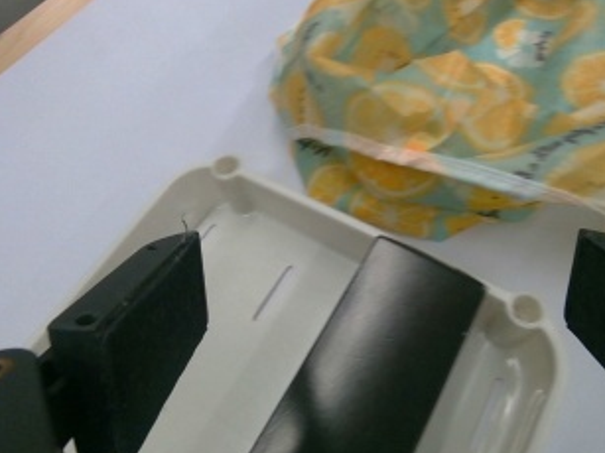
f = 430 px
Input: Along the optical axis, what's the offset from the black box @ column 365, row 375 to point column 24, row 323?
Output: 100 millimetres.
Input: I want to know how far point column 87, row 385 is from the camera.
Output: 66 millimetres.
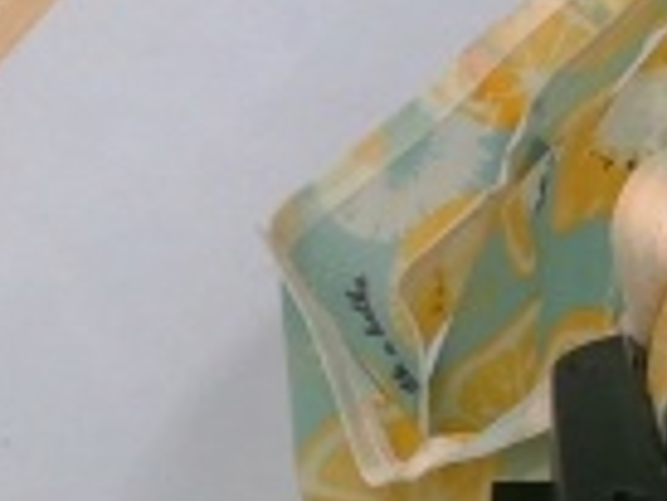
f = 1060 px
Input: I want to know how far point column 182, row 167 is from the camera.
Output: 369 millimetres.
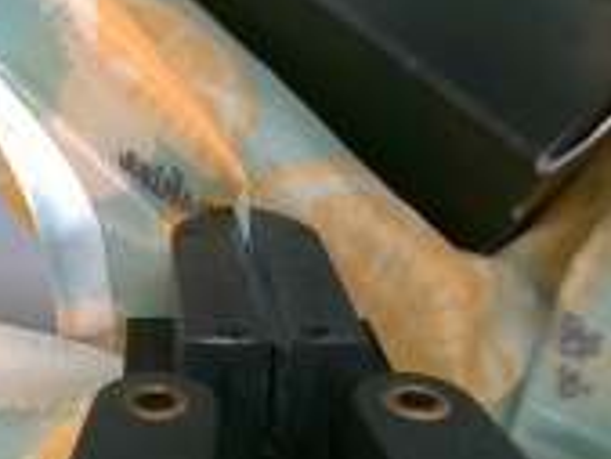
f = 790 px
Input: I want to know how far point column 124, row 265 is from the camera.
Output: 96 millimetres.
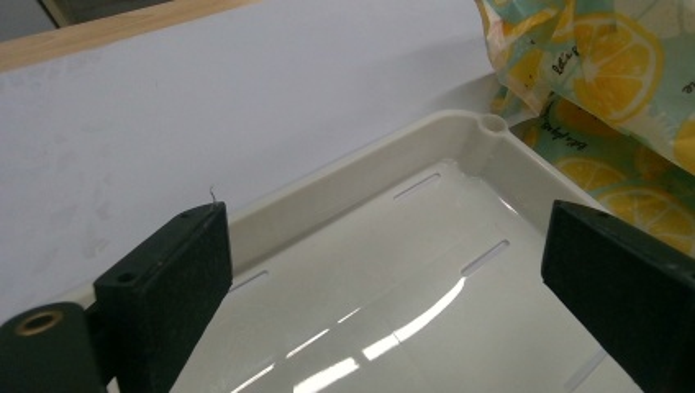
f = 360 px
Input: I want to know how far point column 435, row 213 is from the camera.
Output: 203 millimetres.
